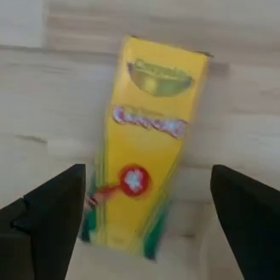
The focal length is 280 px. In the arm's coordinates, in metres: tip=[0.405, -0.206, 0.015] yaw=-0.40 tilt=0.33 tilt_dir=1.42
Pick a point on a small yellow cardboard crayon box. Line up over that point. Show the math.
Small yellow cardboard crayon box: pixel (144, 144)
Spot straight below the gripper: (149, 169)
Error right in the picture ~ -0.002 m
Error up in the picture ~ 0.011 m
Picture right, in the arm's axes = (cos(yaw), sin(yaw)) = (cos(-0.40), sin(-0.40)) = (0.921, -0.389)
Picture up, in the arm's axes = (-sin(yaw), cos(yaw)) = (0.389, 0.921)
Move = error right * picture right + error up * picture up = -0.002 * (0.921, -0.389) + 0.011 * (0.389, 0.921) = (0.002, 0.011) m
New position = tip + move = (0.405, -0.206) + (0.002, 0.011) = (0.407, -0.195) m
Length of the move = sqrt(0.002**2 + 0.011**2) = 0.011 m
Lined up before moving (within 0.02 m)? 0.011 < 0.02, so yes
